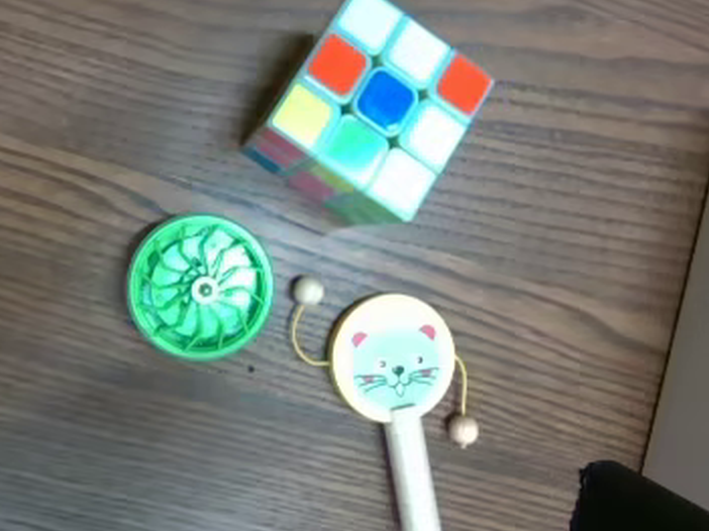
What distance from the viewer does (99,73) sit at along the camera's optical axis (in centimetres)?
23.3

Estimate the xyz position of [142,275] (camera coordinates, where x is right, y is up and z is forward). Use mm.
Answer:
(-73, -4, 219)

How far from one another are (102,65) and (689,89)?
0.255m

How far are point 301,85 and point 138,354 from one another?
0.387ft

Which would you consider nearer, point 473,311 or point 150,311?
point 150,311

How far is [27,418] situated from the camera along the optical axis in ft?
0.752

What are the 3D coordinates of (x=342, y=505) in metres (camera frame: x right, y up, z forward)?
(-0.006, -0.097, 0.268)

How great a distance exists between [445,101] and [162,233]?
0.104m

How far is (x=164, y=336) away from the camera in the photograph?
22.3 cm

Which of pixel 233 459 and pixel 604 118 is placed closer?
pixel 233 459

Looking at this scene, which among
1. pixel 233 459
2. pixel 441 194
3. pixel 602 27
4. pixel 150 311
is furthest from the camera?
pixel 602 27

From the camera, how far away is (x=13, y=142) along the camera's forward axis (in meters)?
0.225

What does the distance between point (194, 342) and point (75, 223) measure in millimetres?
64

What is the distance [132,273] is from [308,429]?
96mm

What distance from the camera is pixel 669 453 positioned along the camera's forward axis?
297 mm

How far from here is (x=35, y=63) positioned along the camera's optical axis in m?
0.226

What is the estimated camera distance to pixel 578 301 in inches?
11.76

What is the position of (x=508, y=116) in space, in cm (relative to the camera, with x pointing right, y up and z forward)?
(6.3, 6.3, 28.6)

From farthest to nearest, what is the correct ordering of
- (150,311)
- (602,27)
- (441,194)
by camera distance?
(602,27)
(441,194)
(150,311)

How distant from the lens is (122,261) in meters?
0.238

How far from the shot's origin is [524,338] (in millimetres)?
291

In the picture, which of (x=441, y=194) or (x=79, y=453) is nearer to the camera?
(x=79, y=453)

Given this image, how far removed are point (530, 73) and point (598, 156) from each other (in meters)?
0.047
